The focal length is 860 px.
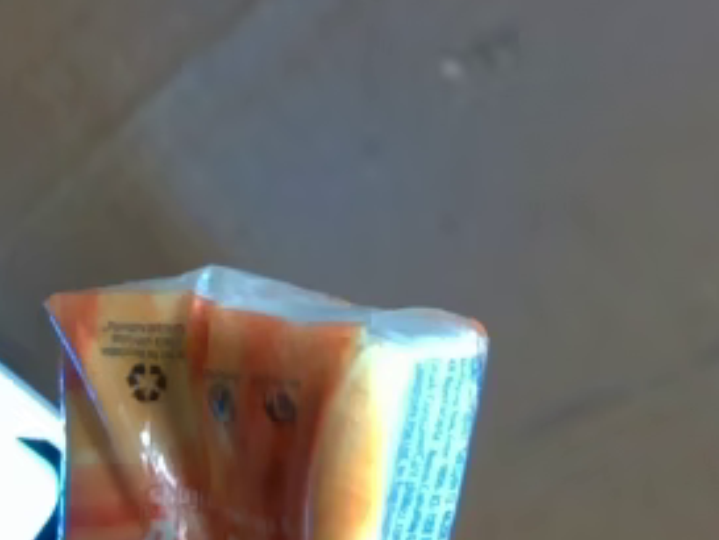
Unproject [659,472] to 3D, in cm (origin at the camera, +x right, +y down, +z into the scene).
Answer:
(8.7, 5.9, 24.4)

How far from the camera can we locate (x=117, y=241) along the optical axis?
277 mm

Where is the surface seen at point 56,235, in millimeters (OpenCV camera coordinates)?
(-101, -11, 285)

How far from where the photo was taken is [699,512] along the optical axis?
24.5 centimetres

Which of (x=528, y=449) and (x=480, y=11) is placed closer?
(x=480, y=11)

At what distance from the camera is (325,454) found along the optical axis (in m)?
0.086

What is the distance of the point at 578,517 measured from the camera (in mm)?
261

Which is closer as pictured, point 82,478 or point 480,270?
point 82,478

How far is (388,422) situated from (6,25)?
0.717ft

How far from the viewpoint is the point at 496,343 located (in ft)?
0.800

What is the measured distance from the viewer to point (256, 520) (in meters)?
0.096

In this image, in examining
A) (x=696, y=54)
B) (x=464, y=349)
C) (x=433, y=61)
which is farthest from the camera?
(x=433, y=61)

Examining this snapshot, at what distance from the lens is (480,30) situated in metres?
0.207

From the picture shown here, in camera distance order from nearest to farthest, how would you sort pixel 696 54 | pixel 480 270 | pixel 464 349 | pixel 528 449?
pixel 464 349 < pixel 696 54 < pixel 480 270 < pixel 528 449

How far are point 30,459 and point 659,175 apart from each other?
174 mm

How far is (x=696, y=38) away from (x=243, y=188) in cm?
12.5

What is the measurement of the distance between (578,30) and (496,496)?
5.67 inches

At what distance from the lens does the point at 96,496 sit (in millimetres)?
105

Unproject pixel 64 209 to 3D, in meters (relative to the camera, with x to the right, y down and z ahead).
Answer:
(-0.096, -0.019, 0.279)

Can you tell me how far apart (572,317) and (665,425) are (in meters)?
0.041

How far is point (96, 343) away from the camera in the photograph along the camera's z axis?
10.5cm

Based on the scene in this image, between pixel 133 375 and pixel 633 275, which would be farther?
pixel 633 275
